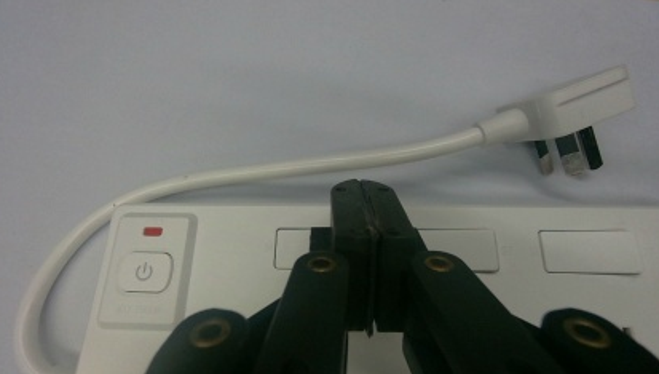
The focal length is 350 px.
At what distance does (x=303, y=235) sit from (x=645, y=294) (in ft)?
0.354

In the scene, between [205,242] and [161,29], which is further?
[161,29]

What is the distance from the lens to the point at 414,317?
6.6 cm

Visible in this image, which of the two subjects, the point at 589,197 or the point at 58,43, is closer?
the point at 589,197

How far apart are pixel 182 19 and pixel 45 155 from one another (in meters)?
0.098

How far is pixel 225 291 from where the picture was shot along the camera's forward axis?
0.373ft

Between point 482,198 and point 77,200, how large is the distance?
179 millimetres

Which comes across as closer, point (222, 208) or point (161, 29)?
point (222, 208)

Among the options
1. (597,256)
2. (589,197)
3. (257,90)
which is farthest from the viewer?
(257,90)

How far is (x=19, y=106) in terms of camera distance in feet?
0.578

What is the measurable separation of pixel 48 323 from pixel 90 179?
0.062m

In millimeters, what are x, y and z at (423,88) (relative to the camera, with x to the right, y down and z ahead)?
(45, -47, 165)

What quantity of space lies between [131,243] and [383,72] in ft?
0.431

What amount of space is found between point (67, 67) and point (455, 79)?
200 mm

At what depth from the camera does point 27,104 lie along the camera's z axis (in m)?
0.176

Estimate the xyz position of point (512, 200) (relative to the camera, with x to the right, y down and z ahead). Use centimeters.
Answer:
(7.6, 0.6, 14.4)

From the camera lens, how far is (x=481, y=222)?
116 mm

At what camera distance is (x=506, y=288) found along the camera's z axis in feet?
0.357

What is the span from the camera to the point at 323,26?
0.182 metres

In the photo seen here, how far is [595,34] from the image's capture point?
6.66 inches

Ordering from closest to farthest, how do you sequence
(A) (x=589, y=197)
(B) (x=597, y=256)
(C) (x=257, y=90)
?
(B) (x=597, y=256)
(A) (x=589, y=197)
(C) (x=257, y=90)

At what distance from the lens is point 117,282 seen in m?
0.117

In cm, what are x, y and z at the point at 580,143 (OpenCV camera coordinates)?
(9.9, -1.7, 13.6)
